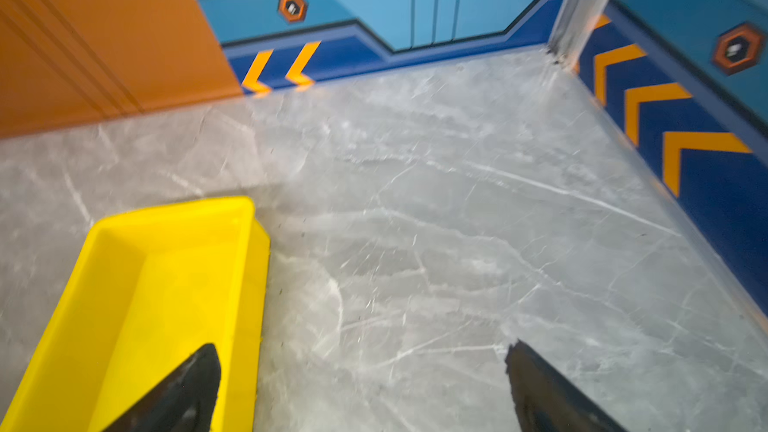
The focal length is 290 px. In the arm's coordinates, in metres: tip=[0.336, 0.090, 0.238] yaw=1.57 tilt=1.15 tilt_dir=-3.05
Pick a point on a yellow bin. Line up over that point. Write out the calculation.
Yellow bin: pixel (166, 289)
Where the gripper would land: (413, 416)
Gap right in the picture ≈ -0.294 m
Gap up in the picture ≈ 0.120 m
Picture right, in the arm's axes = (cos(yaw), sin(yaw)) = (cos(1.57), sin(1.57)) = (0.001, 1.000)
Picture up, in the arm's axes = (-sin(yaw), cos(yaw)) = (-1.000, 0.001)
Move = gap right * picture right + gap up * picture up = -0.294 * (0.001, 1.000) + 0.120 * (-1.000, 0.001) = (-0.120, -0.294) m
New position = tip + move = (0.336, 0.090) + (-0.120, -0.294) = (0.216, -0.204) m
Length of the move = sqrt((-0.120)^2 + (-0.294)^2) = 0.318 m
Lined up before moving (within 0.02 m)? 0.318 >= 0.02, so no
